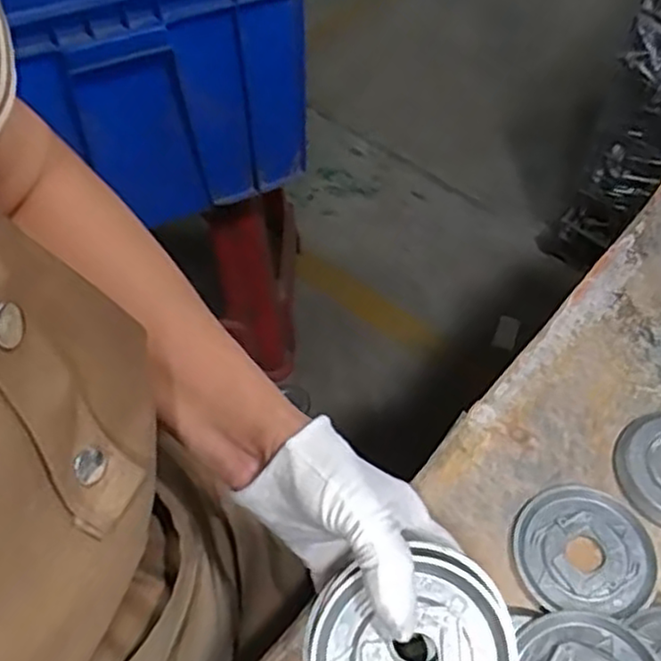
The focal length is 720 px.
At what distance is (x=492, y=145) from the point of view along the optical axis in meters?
1.686

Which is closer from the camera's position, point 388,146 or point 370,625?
point 370,625

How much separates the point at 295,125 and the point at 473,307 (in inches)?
25.64

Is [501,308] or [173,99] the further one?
[501,308]

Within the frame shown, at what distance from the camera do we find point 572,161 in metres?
1.406

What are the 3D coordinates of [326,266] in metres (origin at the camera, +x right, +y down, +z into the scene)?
(-0.005, -0.136, 1.571)

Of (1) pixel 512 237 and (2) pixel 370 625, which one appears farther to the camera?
(1) pixel 512 237

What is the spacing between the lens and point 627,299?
54.1 centimetres

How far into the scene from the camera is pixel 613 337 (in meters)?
0.519

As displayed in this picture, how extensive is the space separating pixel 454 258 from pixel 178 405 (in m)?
1.186

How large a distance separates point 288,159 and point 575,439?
1.964 feet

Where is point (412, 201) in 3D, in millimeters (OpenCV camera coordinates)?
(190, -289, 1640)

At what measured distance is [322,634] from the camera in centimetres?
30.7

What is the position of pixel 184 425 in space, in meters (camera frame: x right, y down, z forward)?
(-0.073, 0.049, 0.369)

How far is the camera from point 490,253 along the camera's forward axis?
148.8cm

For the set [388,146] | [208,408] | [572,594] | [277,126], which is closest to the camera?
[208,408]

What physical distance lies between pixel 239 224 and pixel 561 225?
0.705 m

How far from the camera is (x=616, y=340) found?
51.6 cm

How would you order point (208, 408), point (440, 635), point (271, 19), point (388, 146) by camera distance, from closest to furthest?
point (440, 635) < point (208, 408) < point (271, 19) < point (388, 146)

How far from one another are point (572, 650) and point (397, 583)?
142mm

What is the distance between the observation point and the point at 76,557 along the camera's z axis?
26.4cm

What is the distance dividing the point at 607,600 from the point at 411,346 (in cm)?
107.8

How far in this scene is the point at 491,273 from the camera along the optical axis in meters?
1.459
